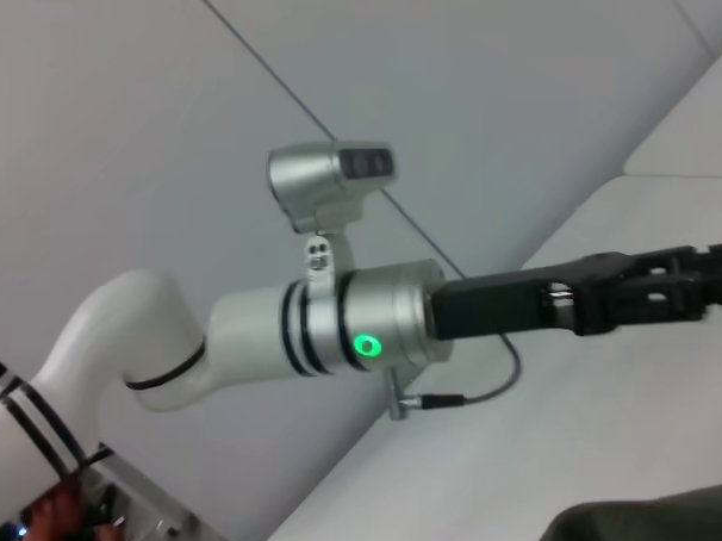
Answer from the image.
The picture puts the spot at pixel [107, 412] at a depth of 747 mm.
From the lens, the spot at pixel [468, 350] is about 762 mm away.
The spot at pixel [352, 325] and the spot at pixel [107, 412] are 439 mm apart.
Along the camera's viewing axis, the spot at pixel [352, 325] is 408 mm out.
